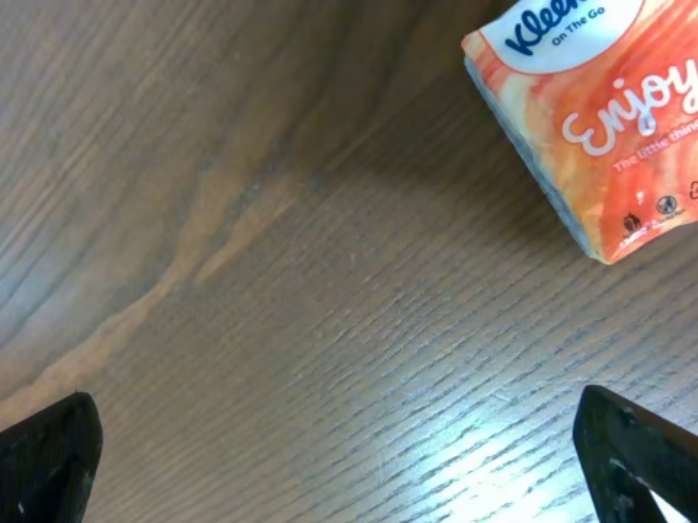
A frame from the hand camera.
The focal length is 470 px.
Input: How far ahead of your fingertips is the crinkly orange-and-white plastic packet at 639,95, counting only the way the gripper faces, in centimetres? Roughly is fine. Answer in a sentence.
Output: Along where the gripper points, the separation between its tips and the crinkly orange-and-white plastic packet at 639,95 is 5 centimetres.
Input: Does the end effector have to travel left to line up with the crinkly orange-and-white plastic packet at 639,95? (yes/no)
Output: no
